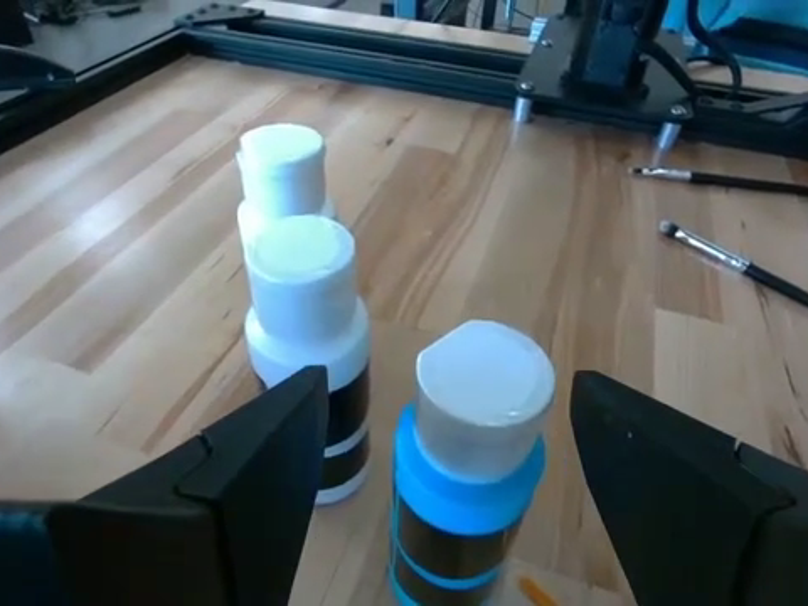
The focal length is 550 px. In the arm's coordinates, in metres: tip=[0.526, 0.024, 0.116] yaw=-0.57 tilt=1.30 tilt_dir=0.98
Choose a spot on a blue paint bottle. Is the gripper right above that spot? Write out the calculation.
Blue paint bottle: pixel (475, 455)
Spot straight below the gripper: (452, 402)
Offset right in the image ≈ 0.004 m
Offset up in the image ≈ -0.009 m
Image right, in the arm's axes = (cos(yaw), sin(yaw)) = (cos(-0.57), sin(-0.57)) = (0.842, -0.540)
Image up, in the arm's axes = (-sin(yaw), cos(yaw)) = (0.540, 0.842)
Move = offset right × image right + offset up × image up = 0.004 × (0.842, -0.540) + (-0.009) × (0.540, 0.842) = (-0.001, -0.010) m
New position = tip + move = (0.526, 0.024) + (-0.001, -0.010) = (0.525, 0.014) m
Distance to move = √((-0.001)² + (-0.010)²) = 0.010 m
Lined up (within 0.02 m)? 0.010 < 0.02, so yes
